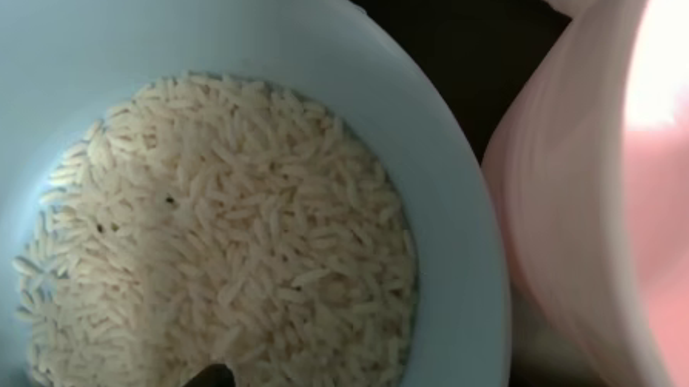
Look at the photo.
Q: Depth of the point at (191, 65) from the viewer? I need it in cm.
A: Roughly 11.0 centimeters.
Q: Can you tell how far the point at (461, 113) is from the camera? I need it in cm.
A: Depth: 11.8 centimeters.
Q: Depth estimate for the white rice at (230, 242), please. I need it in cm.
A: I'd say 11.0 centimeters.
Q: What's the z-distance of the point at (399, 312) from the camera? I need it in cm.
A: 10.6 centimeters.
